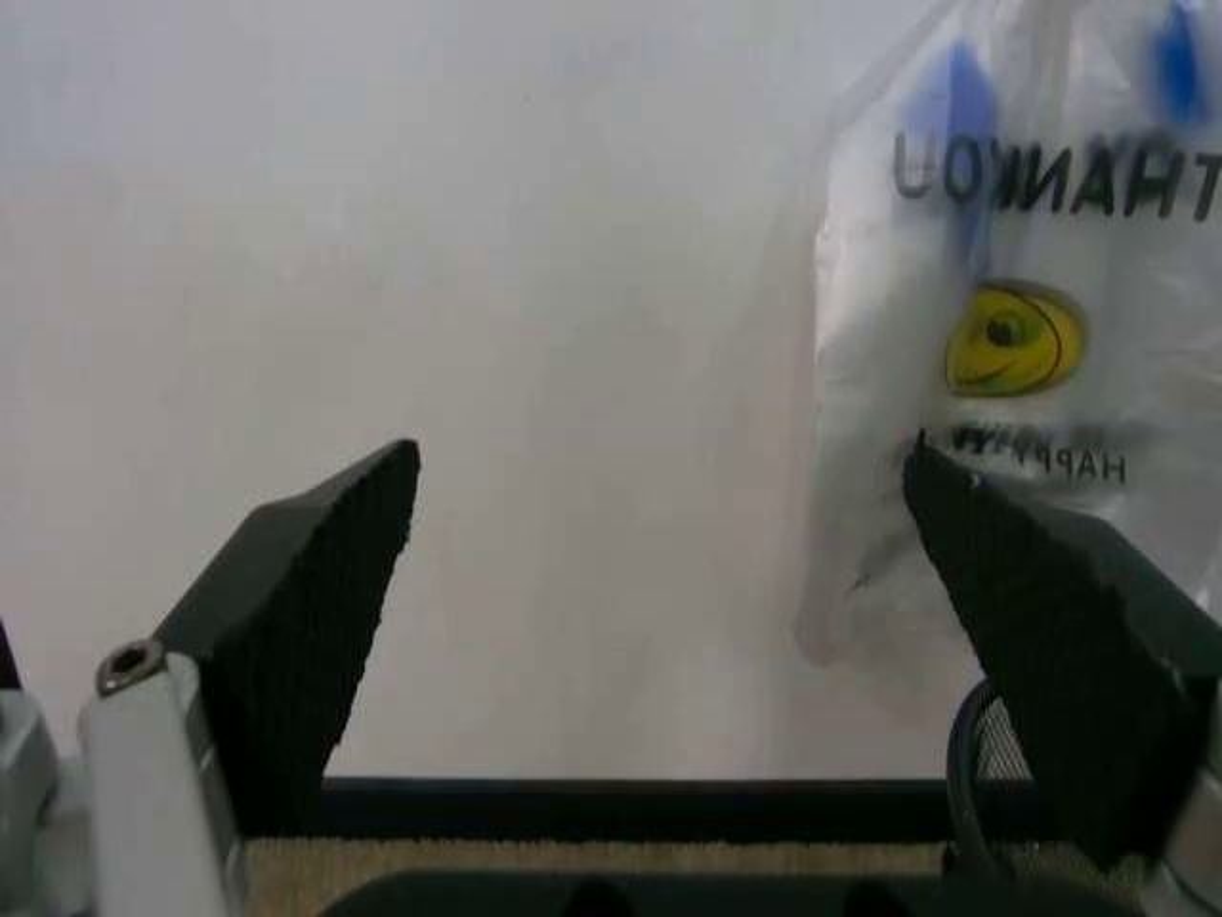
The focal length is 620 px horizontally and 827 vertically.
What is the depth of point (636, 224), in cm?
42.7
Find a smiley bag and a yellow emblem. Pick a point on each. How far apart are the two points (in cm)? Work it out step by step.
Smiley bag: pixel (1016, 268), depth: about 41.9 cm
Yellow emblem: pixel (1016, 344), depth: about 42.8 cm
Offset in the image plane: about 3.8 cm
Depth offset = 42.8 - 41.9 = 0.9 cm
Straight-line distance = sqrt(offset in the image plane^2 + depth offset^2) = sqrt(3.8^2 + 0.9^2) = 3.9 cm
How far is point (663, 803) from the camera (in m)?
0.524
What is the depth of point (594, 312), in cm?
44.1
